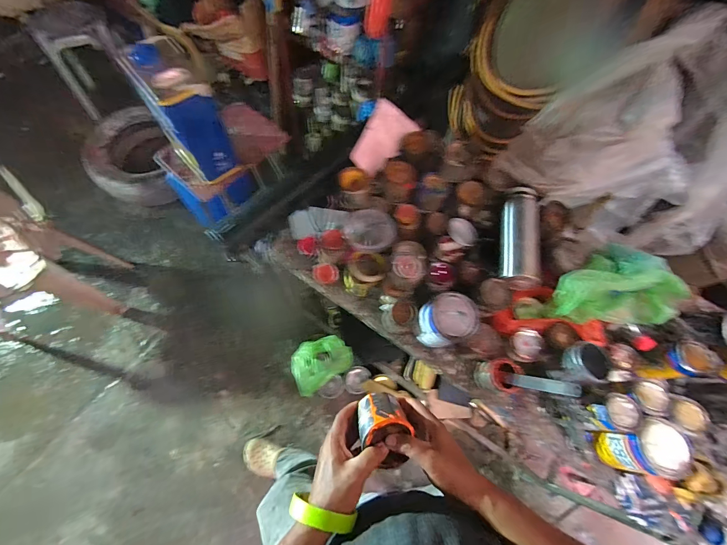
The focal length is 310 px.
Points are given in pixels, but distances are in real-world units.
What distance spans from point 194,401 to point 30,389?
70.4 cm

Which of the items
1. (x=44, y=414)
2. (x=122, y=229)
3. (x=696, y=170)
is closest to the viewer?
(x=696, y=170)

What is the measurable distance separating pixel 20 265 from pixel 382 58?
55.65 inches

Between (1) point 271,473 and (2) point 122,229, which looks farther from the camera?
(2) point 122,229

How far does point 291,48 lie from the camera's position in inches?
48.58

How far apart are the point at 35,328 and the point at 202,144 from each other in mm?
1339

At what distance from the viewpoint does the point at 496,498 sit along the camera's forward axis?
1.257ft

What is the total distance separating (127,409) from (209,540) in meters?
0.603

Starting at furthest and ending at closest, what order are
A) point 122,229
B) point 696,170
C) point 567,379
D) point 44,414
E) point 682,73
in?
point 122,229, point 44,414, point 696,170, point 682,73, point 567,379

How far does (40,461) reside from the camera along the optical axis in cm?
123.6

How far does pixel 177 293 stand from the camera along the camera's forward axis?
1.497m

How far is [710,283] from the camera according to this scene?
890mm

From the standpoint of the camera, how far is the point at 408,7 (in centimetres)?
104.7

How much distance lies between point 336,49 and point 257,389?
134.0cm

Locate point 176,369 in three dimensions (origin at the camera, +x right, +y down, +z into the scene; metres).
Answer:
(-0.825, 0.429, 1.388)

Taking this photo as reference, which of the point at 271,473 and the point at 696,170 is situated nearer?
the point at 696,170

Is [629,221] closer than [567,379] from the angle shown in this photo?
No

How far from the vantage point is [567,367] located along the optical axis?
2.128 ft

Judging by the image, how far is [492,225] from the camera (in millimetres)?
787

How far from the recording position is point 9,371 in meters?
1.318

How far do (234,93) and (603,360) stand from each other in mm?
1912

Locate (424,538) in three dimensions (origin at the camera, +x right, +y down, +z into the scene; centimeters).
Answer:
(6.4, 27.9, 33.0)

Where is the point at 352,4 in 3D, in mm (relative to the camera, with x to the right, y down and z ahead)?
(-37, -868, 1016)
